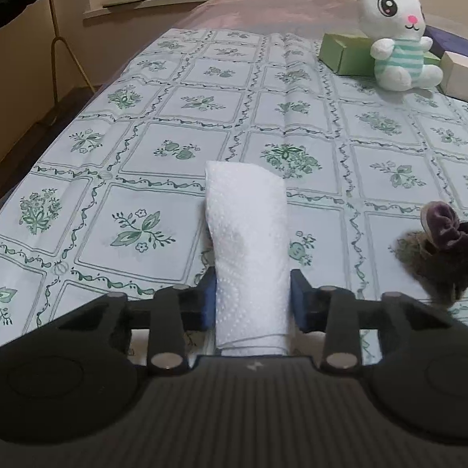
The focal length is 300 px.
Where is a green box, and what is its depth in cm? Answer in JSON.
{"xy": [344, 53], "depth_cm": 36.6}
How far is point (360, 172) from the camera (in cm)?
24.3
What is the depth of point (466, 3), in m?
0.82
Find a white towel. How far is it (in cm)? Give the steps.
Pixel: (246, 205)
Opposite edges: (215, 260), (287, 255)
Span in pixels = sqrt((287 - 215)^2 + (260 - 255)^2) = 72 px
Physical span: about 3.6 cm
Distance from the camera = focal length * physical span / span in pixels = 300 * 3.6 / 72 = 15.0 cm
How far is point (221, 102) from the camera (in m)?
0.31
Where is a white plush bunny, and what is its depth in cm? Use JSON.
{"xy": [391, 15], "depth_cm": 29.3}
